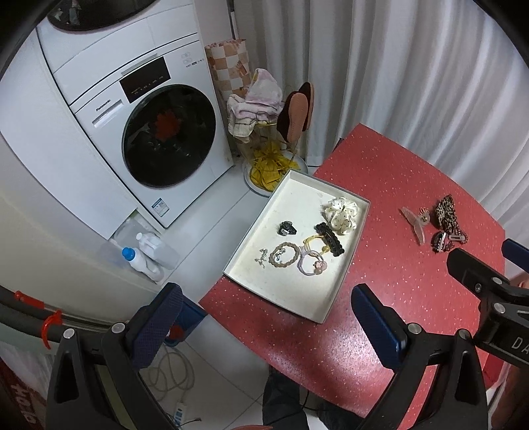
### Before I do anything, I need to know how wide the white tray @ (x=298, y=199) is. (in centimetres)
21.7 centimetres

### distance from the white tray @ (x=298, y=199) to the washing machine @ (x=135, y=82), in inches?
27.7 inches

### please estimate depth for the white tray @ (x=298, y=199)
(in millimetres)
471 millimetres

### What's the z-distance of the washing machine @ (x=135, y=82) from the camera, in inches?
18.8 inches

